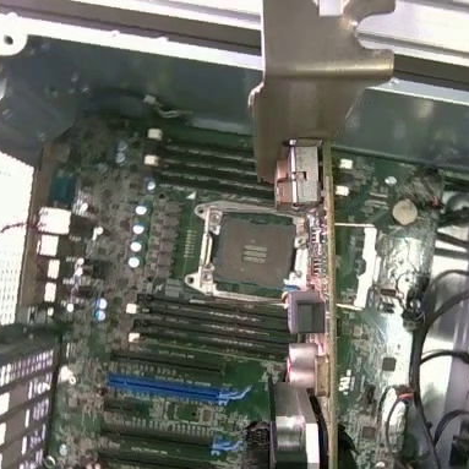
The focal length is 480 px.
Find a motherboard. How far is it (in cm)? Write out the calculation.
Position in the image: (185, 294)
Opposite edges: (45, 309), (411, 339)
Size in the image = √((411 − 45)² + (339 − 309)²) = 367 px
Physical size ≈ 29.0 cm
Distance = focal length × physical size / size in the image = 480 × 29.0 / 367 = 37.9 cm
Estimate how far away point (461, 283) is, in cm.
39.8
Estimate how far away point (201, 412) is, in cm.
38.9
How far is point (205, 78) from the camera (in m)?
0.266
